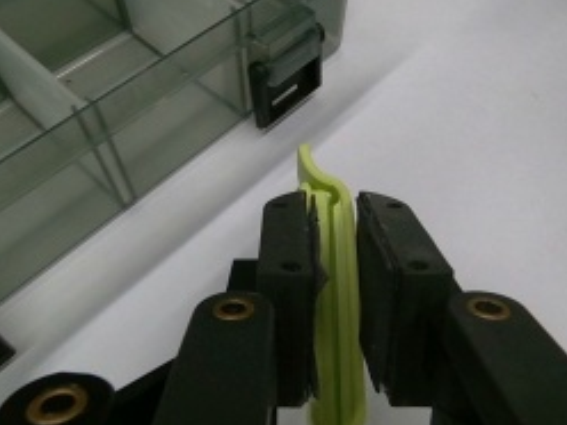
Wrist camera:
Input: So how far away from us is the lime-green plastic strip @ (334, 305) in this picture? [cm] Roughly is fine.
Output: 9
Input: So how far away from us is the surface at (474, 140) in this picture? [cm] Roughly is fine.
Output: 16
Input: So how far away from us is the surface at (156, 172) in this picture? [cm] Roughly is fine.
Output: 15
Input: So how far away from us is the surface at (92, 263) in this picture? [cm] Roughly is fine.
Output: 14
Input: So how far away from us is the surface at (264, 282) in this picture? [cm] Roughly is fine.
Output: 8
